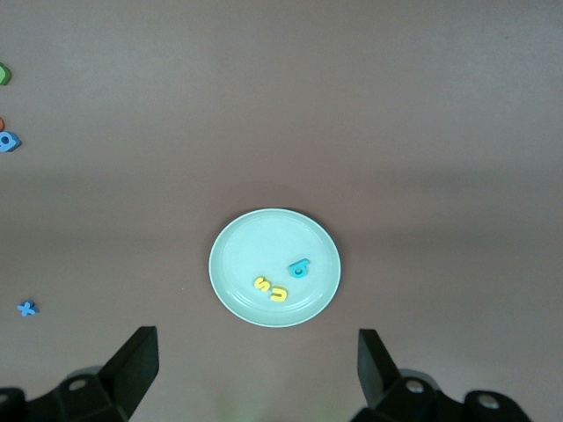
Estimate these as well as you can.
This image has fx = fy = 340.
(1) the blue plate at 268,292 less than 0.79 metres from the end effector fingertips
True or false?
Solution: true
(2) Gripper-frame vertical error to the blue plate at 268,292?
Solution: 0.111 metres down
